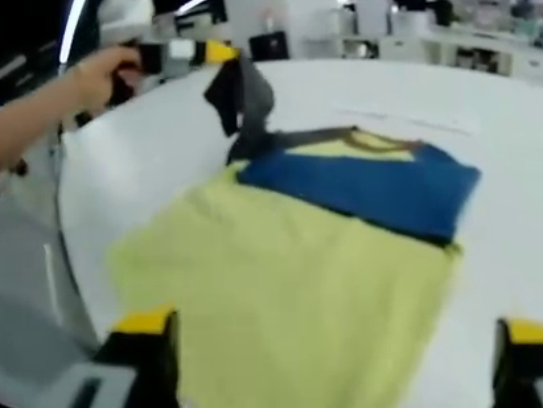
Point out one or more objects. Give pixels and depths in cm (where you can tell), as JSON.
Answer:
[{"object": "garment", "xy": [315, 289], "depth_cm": 22.7}, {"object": "blue band", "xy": [361, 184]}, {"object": "collar", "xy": [354, 137], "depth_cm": 42.7}]

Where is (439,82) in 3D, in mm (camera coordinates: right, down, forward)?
(468, -354, 634)

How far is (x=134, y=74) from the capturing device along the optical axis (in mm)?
286

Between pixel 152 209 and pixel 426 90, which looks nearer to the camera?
pixel 152 209

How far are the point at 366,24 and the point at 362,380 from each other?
264.1 centimetres

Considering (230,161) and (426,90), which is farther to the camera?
(426,90)

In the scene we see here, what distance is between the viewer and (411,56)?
1879 millimetres

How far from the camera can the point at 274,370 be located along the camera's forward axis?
17.9 cm

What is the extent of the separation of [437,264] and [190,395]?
235mm

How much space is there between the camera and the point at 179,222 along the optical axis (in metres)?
0.356

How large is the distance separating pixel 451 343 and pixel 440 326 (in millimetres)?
17

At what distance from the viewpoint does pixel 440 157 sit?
0.332m

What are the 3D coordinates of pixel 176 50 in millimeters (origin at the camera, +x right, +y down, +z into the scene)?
(-121, -174, 278)

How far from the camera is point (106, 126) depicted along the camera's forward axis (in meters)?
1.086

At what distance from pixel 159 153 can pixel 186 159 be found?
0.381 feet

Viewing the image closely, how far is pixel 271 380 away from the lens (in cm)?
17.3

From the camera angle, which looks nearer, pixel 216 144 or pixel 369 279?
pixel 369 279

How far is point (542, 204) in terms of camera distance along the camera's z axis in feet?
0.698
